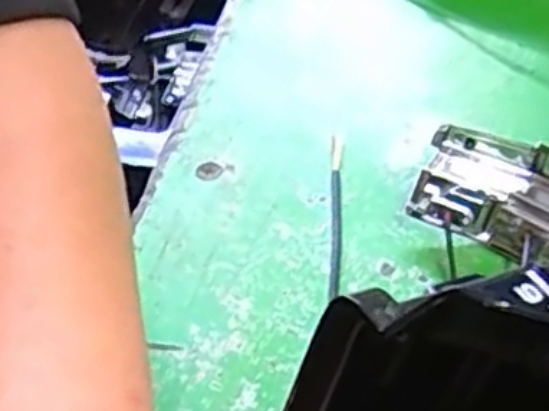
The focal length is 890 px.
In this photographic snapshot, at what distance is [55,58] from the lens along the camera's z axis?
0.847 ft

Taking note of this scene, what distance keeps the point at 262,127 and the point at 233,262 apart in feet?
0.226

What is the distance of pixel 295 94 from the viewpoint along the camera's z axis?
0.360 m

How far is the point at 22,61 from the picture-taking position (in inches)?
9.60

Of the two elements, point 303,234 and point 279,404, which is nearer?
point 279,404

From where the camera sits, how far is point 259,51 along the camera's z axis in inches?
14.97

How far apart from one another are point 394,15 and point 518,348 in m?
0.292

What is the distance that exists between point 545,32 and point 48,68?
212 millimetres

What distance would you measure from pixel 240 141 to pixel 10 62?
115 mm

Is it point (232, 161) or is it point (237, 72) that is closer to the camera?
point (232, 161)

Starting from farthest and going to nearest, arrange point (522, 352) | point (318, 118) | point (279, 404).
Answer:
point (318, 118), point (279, 404), point (522, 352)

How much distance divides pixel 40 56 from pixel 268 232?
96mm

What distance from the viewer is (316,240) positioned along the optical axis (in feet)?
0.989

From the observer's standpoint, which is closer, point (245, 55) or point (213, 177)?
point (213, 177)

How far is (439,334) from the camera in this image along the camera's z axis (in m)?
0.128

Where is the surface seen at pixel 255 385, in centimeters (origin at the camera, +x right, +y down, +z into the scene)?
(-0.6, 5.4, 26.2)

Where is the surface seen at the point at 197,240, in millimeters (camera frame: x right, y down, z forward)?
(-26, 12, 305)

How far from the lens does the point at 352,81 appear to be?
364mm

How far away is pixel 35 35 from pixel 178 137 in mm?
94

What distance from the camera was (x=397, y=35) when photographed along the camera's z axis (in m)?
0.385

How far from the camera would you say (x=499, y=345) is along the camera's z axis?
12.7 centimetres

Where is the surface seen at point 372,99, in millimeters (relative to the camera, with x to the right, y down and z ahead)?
(39, -41, 353)

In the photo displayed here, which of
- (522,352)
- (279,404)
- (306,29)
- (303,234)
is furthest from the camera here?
(306,29)
